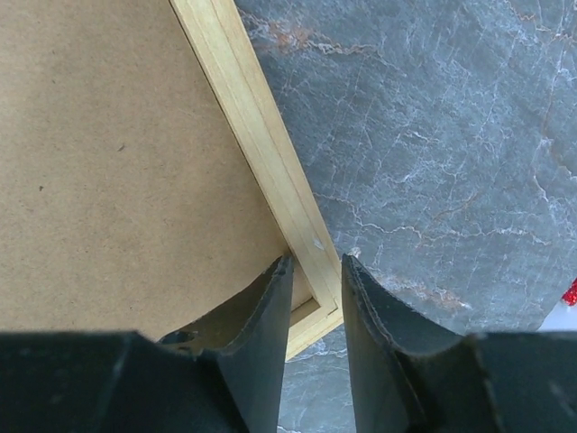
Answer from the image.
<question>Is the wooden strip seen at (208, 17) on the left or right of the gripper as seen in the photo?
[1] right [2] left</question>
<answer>[2] left</answer>
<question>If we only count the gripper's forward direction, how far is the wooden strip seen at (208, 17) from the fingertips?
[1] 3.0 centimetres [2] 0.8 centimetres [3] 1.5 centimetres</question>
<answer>[1] 3.0 centimetres</answer>
